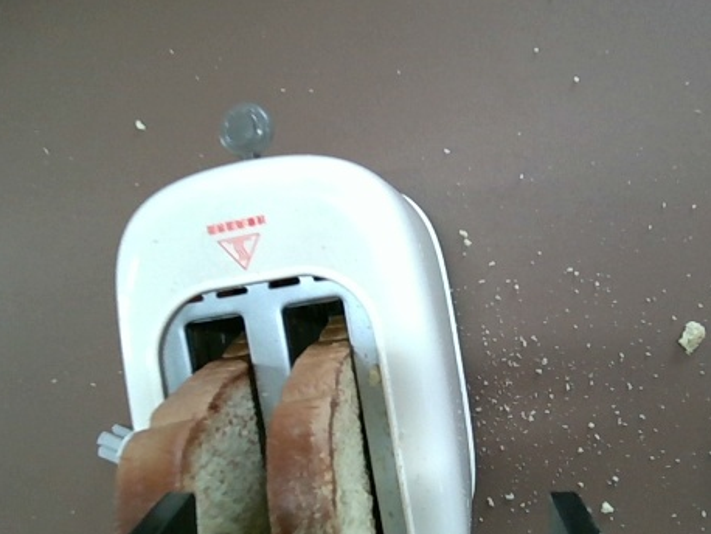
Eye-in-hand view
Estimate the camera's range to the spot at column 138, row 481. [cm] 17.8 centimetres
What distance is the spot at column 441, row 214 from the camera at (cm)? 38.9 centimetres
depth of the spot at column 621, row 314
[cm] 36.8 centimetres
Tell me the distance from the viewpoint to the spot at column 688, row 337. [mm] 358 millimetres
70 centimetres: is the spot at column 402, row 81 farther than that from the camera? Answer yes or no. no
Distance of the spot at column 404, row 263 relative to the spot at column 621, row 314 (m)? 0.200 metres
